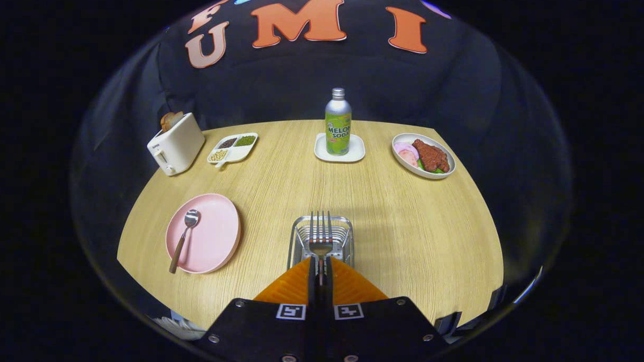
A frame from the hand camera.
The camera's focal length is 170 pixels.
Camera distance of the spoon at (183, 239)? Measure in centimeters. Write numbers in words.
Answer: twenty-five centimetres
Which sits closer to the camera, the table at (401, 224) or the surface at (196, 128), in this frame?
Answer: the table at (401, 224)
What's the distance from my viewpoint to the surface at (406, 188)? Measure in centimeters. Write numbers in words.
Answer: thirty-six centimetres
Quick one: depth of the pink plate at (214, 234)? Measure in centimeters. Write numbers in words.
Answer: twenty-nine centimetres
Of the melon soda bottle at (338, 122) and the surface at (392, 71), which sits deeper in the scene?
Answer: the surface at (392, 71)
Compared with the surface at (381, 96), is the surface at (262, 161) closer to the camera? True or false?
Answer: true
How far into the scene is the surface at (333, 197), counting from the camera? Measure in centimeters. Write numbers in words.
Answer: thirty-six centimetres
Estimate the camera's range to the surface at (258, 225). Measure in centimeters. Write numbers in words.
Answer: thirty-two centimetres
